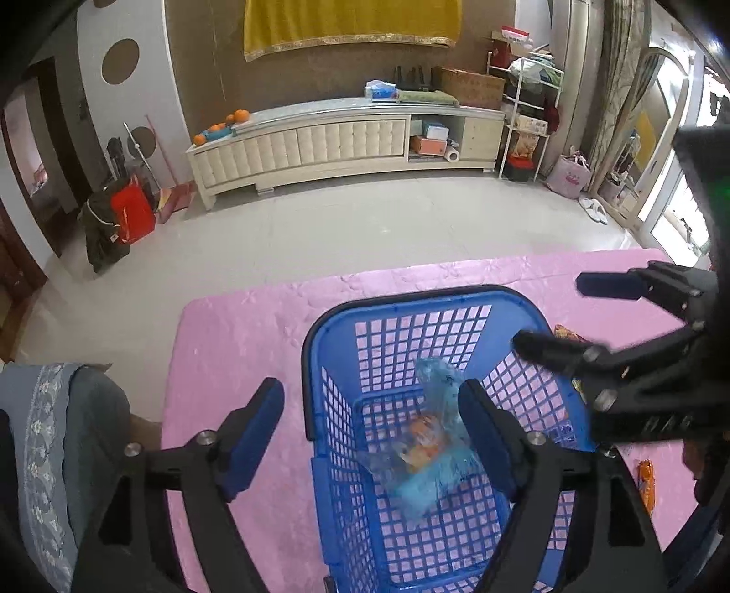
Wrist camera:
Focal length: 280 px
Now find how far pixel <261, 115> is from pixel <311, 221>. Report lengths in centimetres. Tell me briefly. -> The estimated distance from pixel <261, 115> to pixel <311, 221> is 64.9 cm.
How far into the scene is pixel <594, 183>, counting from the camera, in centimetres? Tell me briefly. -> Pixel <594, 183> is at a depth of 131.9 cm.
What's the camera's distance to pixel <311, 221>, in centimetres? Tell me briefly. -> Relative to the camera, pixel <311, 221> sits at a depth of 115.3 cm.
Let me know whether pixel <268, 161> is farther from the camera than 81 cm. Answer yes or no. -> Yes.
